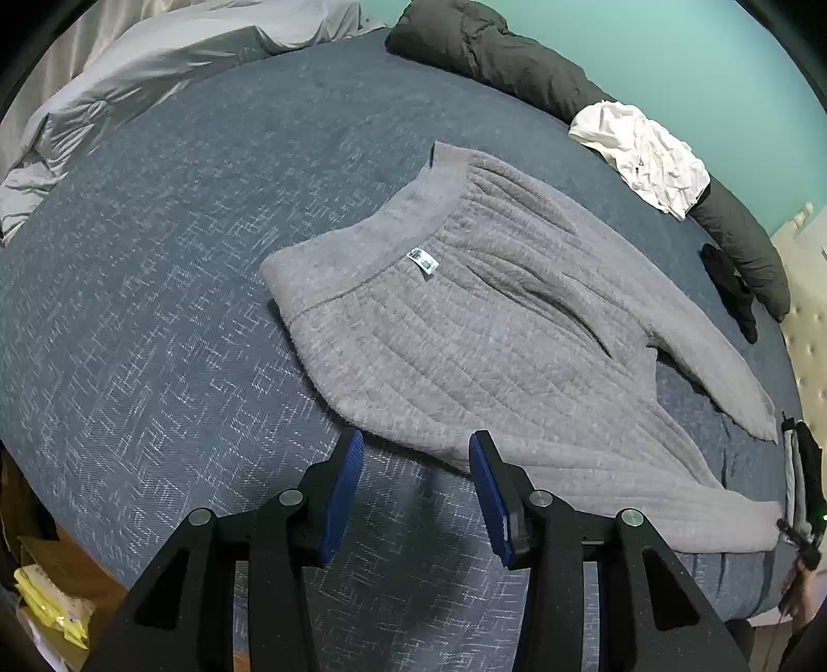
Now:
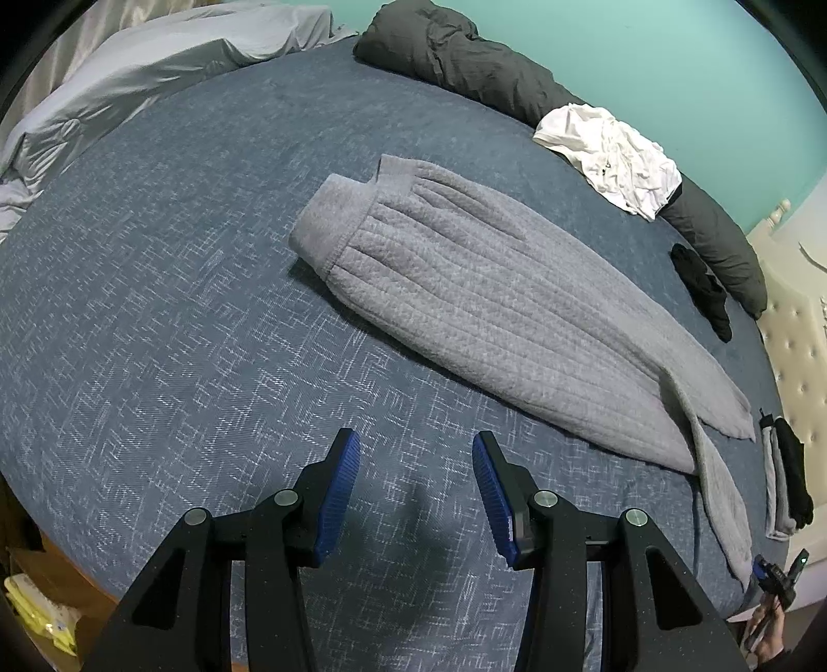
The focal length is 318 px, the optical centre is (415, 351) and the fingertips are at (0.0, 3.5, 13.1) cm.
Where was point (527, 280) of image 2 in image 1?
[582, 274]
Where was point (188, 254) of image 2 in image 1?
[239, 230]
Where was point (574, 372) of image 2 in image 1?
[616, 367]
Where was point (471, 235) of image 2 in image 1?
[525, 227]
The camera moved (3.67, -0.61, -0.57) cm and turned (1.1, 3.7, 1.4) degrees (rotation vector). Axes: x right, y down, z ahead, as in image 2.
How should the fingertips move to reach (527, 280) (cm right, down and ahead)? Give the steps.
Same point in image 1: (582, 274)
Lens distortion: too large to triangulate
Depth ~ 29.8 cm
Right of the camera ~ 11.2 cm
Down from the camera ~ -7.1 cm
Offset = (right, down, depth) - fingertips = (11.2, -7.1, 29.8) - (0.0, 3.5, 13.1) = (11.2, -10.6, 16.7) cm
Would the fingertips close on that exact spot? no
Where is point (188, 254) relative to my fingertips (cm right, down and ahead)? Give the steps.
Same point in image 1: (239, 230)
Lens distortion: too large to triangulate
Depth ~ 21.0 cm
Right of the camera ~ -19.2 cm
Down from the camera ~ -8.3 cm
Offset = (right, down, depth) - fingertips = (-19.2, -8.3, 21.0) - (0.0, 3.5, 13.1) = (-19.2, -11.8, 7.9) cm
Would the fingertips close on that exact spot? no
